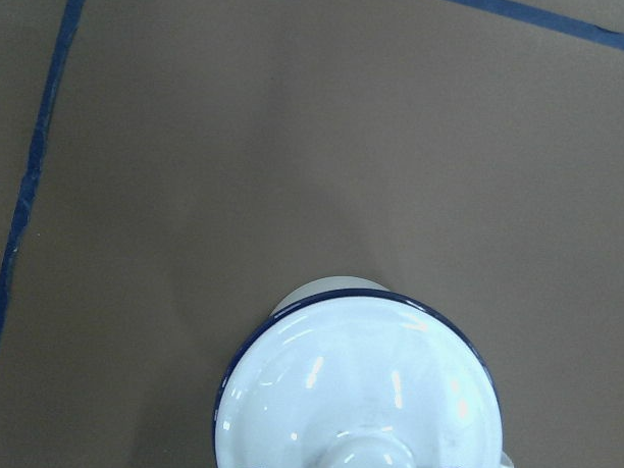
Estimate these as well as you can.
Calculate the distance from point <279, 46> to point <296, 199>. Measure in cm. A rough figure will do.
9 centimetres.

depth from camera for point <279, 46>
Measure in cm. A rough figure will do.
27 centimetres.

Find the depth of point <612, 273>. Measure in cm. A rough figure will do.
28 centimetres.

